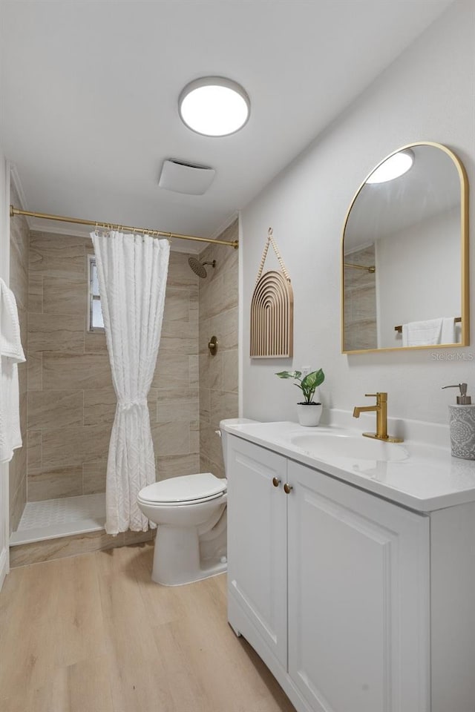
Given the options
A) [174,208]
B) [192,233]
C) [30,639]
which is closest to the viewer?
[30,639]

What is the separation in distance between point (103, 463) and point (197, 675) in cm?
203

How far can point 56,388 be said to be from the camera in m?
2.97

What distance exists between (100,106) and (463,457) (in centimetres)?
194

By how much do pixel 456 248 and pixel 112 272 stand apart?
6.23 ft

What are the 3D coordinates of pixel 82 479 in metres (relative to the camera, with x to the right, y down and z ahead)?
(-1.29, 1.02, 3.04)

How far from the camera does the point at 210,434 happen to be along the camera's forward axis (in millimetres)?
3160

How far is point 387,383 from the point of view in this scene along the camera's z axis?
4.57 ft

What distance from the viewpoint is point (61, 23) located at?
1.24 meters

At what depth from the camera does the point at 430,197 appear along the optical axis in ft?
4.07

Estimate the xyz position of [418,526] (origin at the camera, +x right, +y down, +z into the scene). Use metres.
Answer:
(0.36, 0.34, 0.73)

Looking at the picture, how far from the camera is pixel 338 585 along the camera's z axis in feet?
3.14

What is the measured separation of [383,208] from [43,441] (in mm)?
2876

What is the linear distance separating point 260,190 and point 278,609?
2.22 meters

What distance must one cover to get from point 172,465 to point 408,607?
9.10ft

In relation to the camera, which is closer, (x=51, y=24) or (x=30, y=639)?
(x=51, y=24)

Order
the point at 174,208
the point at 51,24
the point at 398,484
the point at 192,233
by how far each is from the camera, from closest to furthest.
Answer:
1. the point at 398,484
2. the point at 51,24
3. the point at 174,208
4. the point at 192,233

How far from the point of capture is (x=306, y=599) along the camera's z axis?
1096 mm

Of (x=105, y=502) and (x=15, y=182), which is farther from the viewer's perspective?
(x=105, y=502)

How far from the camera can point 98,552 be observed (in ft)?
7.54

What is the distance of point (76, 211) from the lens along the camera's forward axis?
273cm

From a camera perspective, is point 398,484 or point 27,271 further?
point 27,271

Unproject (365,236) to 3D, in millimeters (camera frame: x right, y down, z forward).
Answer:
(529, -495, 1516)
